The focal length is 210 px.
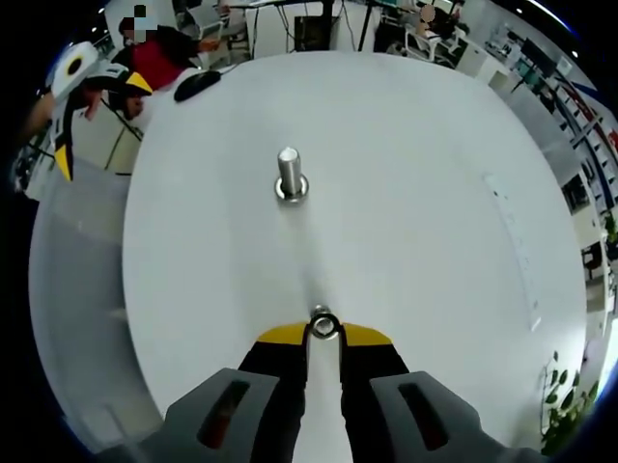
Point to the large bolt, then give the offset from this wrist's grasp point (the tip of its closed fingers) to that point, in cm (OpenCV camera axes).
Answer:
[289,179], offset (-2.8, -11.3, 5.6)

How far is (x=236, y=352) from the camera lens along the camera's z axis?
0.548 ft

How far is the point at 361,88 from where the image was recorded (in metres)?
0.30

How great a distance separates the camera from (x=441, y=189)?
0.23m

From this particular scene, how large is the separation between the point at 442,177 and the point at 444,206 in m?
0.05

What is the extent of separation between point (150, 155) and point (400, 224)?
39.4cm

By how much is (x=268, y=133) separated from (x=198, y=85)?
0.795 ft

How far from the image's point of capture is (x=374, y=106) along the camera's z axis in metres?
0.28

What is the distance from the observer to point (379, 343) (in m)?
0.08

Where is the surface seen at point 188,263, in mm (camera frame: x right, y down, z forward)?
(-139, 31, 193)

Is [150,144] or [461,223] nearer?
[461,223]

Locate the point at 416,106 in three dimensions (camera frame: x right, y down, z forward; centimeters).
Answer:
(19.1, -24.4, 29.5)

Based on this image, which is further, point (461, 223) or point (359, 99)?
point (359, 99)

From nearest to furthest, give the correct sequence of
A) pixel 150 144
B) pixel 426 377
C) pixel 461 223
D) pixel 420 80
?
pixel 426 377, pixel 461 223, pixel 150 144, pixel 420 80

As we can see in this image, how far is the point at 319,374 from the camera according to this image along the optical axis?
6.45 inches

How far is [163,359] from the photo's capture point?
0.506ft

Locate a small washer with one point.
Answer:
[324,324]

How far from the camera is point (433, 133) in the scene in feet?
0.89

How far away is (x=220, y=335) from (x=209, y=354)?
1.10 inches
